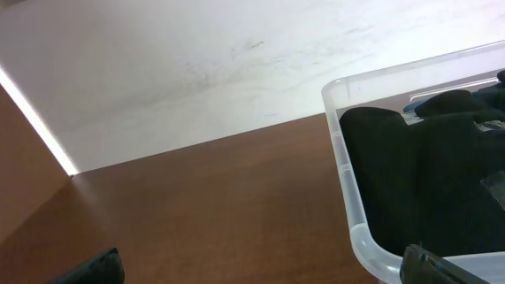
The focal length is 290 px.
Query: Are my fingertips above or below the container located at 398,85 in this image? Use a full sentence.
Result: In the image, the fingertips are below the container located at 398,85.
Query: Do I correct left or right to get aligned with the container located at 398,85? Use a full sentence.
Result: Compared with the jaws, the container located at 398,85 is off to the right.
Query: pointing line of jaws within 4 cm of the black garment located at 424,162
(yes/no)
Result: no
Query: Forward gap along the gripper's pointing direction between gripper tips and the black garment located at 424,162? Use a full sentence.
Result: The approach depth from the fingertips to the black garment located at 424,162 is about 9.4 cm.
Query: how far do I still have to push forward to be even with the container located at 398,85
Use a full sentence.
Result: Along the tool axis, the container located at 398,85 sits beyond the tool tip by 27.3 cm.
